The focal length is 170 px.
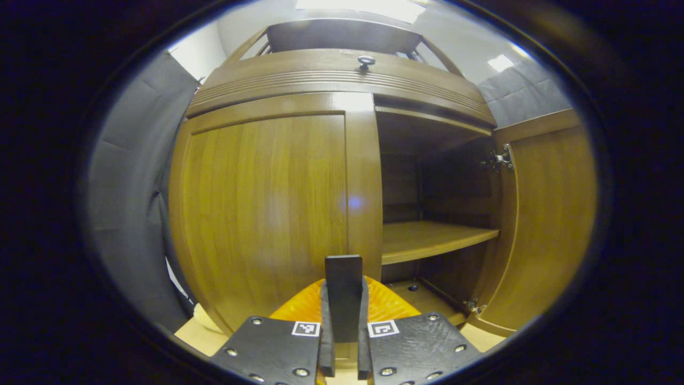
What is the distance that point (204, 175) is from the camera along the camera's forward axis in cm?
12.8

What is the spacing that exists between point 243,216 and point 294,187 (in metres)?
0.055

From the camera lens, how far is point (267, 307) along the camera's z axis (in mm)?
130

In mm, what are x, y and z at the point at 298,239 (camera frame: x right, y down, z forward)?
(-35, 42, 133)

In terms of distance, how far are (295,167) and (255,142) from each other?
0.159 ft

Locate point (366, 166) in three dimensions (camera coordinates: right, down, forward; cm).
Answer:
(2.0, -2.6, 13.5)

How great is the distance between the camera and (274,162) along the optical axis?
0.436 feet

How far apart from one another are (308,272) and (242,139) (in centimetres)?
14.9

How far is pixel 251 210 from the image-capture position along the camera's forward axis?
13.2 cm

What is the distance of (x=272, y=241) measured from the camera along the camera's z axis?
0.132m

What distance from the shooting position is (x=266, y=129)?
0.433 ft

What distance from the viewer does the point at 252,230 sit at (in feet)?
0.431

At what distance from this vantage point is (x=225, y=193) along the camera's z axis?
0.130m

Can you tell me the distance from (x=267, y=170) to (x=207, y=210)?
8.0 centimetres

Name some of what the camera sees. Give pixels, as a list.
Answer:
- wooden shoe cabinet [331,80]
- inner shelf [427,238]
